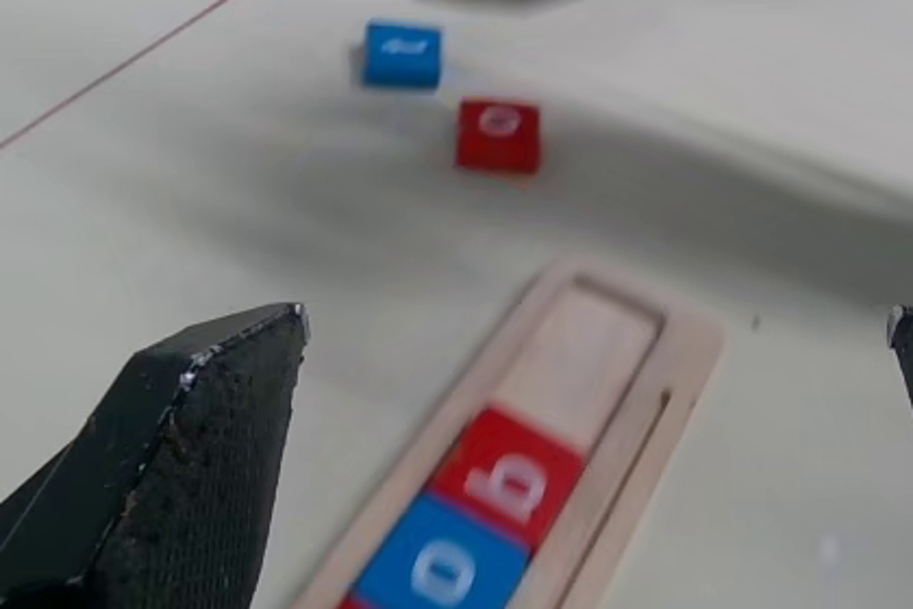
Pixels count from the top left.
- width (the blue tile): 3cm
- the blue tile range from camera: 33cm
